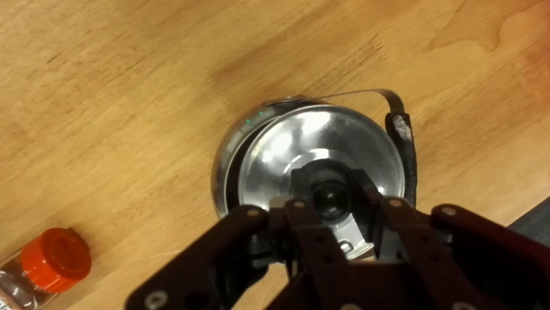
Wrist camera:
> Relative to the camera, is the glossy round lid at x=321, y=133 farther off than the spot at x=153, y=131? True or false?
False
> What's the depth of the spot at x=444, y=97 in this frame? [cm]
~26.5cm
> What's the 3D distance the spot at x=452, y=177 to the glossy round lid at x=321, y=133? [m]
~0.171m
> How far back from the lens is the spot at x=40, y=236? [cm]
~20.9cm
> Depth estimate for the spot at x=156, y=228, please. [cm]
~24.5cm
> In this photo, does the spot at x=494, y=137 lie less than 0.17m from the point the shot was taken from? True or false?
False
